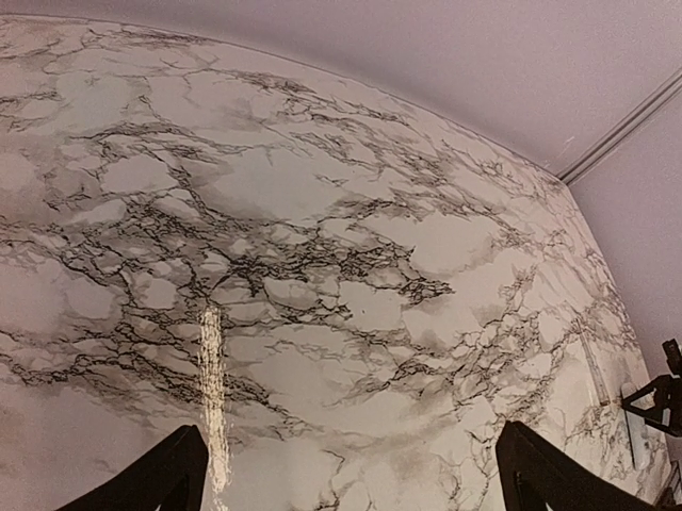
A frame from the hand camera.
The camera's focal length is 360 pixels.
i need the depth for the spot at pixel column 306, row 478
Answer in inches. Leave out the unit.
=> 7.4
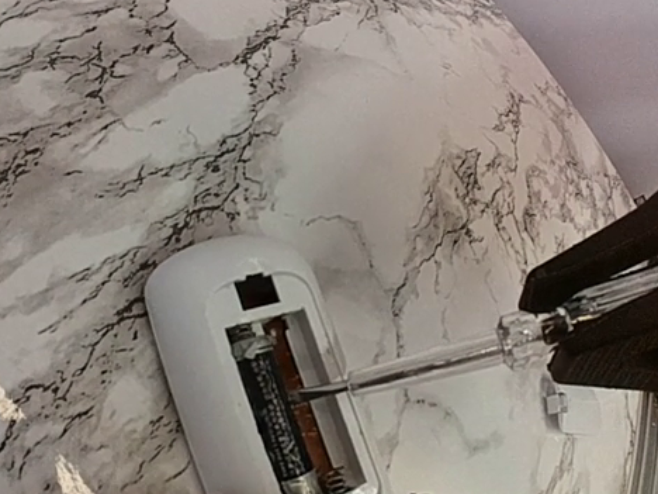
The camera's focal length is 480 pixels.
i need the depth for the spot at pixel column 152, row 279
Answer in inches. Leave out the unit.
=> 4.2
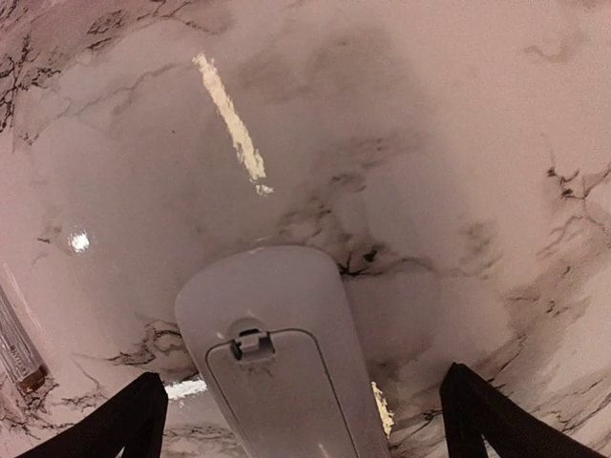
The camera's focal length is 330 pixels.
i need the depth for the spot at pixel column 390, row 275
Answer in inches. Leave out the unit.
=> 3.5
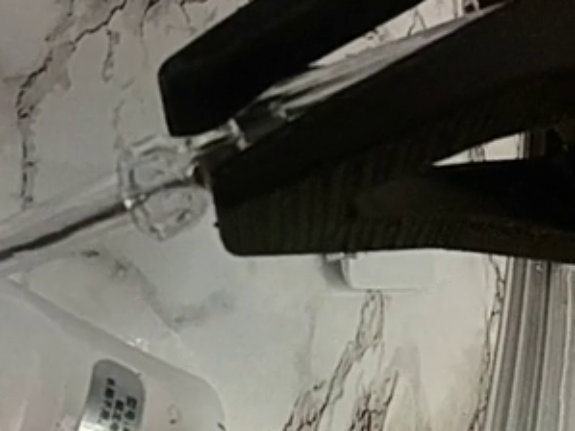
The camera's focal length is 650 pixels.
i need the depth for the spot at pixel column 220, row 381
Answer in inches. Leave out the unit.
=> 6.1
